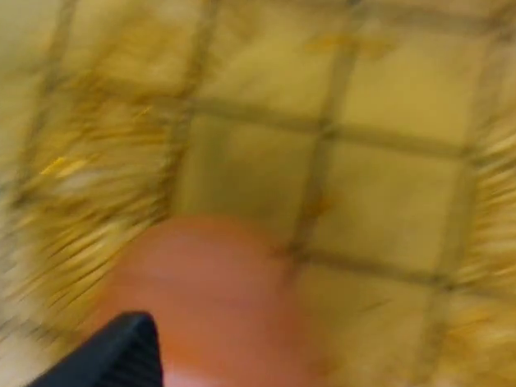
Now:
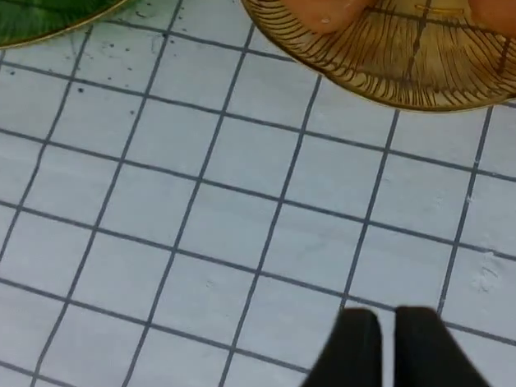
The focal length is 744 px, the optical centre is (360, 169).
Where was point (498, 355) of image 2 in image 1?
out of view
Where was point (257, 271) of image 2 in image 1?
out of view
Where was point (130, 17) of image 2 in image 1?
out of view
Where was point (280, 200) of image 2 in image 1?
out of view
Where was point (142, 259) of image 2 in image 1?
out of view
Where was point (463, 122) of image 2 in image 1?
out of view
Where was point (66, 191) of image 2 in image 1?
out of view
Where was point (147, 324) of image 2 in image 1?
out of view
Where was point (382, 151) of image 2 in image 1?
out of view
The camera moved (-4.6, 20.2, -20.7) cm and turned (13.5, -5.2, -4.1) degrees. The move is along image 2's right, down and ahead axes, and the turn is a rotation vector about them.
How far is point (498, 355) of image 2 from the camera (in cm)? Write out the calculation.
In image 1: out of view, so can't triangulate
Depth by eye ≈ 36.5 cm
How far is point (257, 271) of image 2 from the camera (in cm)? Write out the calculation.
In image 1: out of view, so can't triangulate
Depth by eye ≈ 39.4 cm
